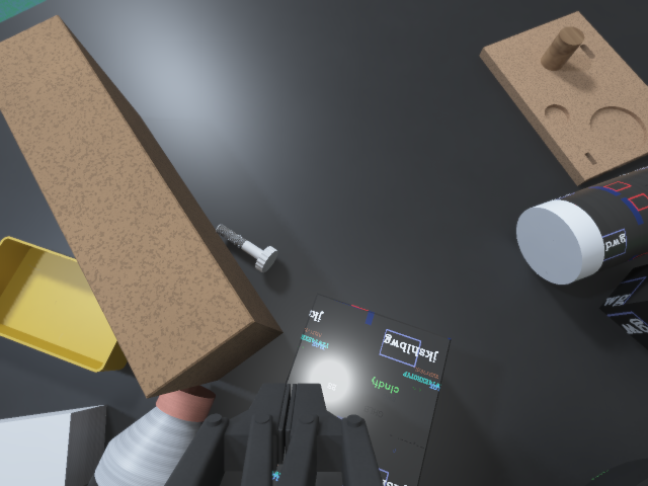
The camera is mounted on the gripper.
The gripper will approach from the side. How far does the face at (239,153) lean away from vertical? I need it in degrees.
approx. 90 deg
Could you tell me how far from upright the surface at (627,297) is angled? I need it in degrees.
approx. 0 deg
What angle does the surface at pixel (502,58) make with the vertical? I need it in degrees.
approx. 90 deg
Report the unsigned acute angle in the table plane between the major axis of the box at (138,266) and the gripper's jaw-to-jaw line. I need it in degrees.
approx. 54 deg
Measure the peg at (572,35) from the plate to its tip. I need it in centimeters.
approx. 2.6 cm
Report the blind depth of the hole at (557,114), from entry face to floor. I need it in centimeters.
approx. 0.4 cm
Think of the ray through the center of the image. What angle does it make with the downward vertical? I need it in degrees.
approx. 18 deg
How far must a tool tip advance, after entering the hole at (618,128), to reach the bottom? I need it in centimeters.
approx. 0.3 cm
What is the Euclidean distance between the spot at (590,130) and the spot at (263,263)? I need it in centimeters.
approx. 27.8 cm
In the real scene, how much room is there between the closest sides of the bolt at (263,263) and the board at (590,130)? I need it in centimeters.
approx. 23.5 cm
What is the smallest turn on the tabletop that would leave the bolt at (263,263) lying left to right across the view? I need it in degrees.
approx. 33 deg
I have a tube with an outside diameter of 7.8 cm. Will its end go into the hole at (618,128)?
no
